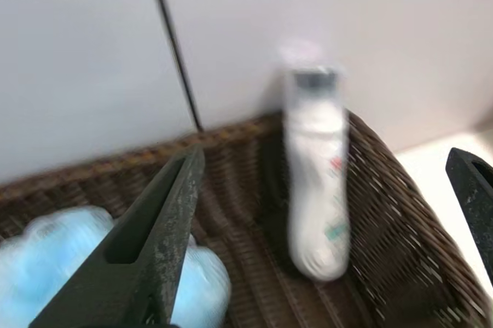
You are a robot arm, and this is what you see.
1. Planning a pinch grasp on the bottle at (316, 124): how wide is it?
Around 0.038 m
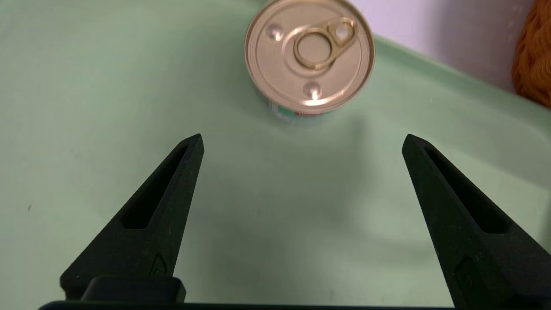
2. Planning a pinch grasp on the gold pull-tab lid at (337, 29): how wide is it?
Around 0.021 m
